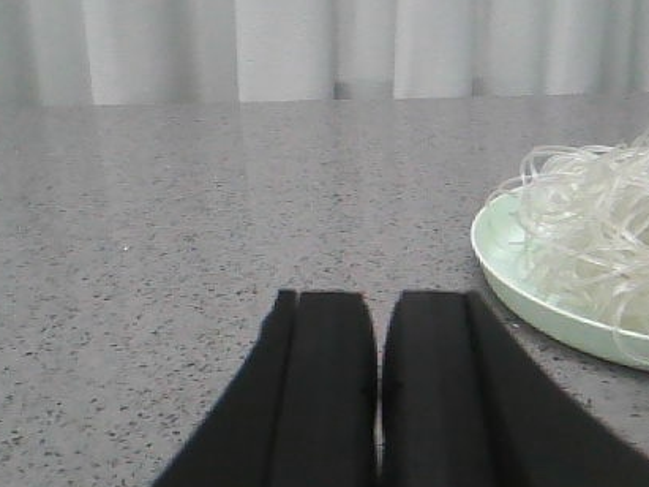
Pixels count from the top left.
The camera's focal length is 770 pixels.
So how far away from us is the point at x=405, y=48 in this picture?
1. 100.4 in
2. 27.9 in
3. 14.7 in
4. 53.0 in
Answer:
2
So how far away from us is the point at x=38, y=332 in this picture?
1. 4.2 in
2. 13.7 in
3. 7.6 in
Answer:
2
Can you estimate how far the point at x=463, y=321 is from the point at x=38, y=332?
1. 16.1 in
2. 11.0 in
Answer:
2
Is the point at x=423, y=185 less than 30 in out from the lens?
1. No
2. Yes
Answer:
2
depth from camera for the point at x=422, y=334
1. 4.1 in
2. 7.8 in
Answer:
1
